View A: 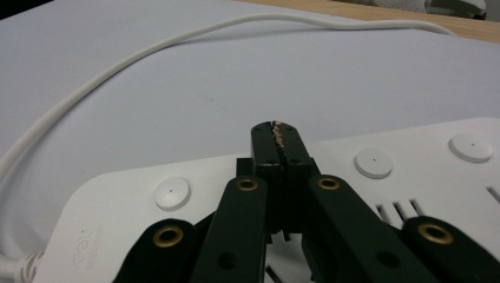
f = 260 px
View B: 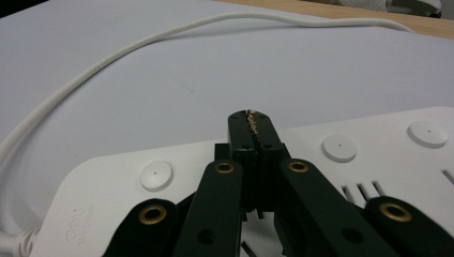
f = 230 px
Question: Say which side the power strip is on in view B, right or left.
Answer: Right.

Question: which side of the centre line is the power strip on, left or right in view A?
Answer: Right.

